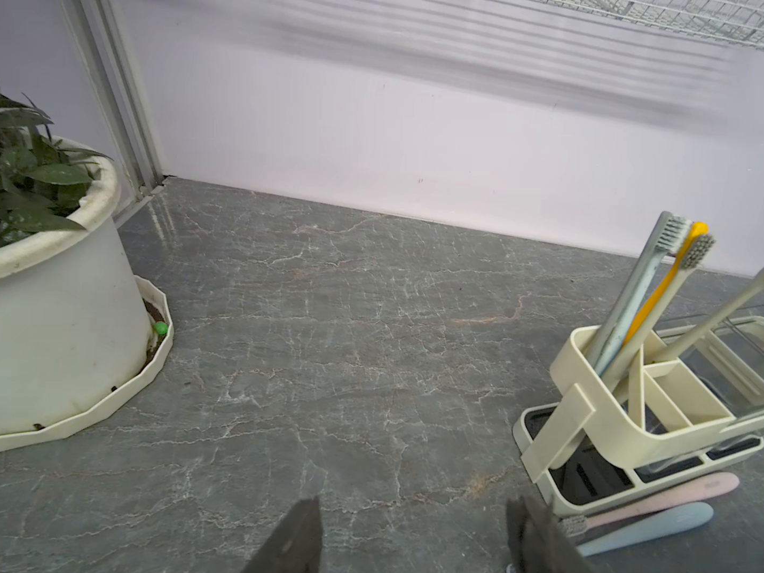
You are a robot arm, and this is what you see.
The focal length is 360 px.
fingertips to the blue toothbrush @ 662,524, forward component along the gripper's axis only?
approximately 115mm

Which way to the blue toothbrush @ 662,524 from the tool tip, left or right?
right

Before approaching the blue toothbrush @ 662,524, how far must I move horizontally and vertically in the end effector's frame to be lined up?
193mm to the right / 168mm down

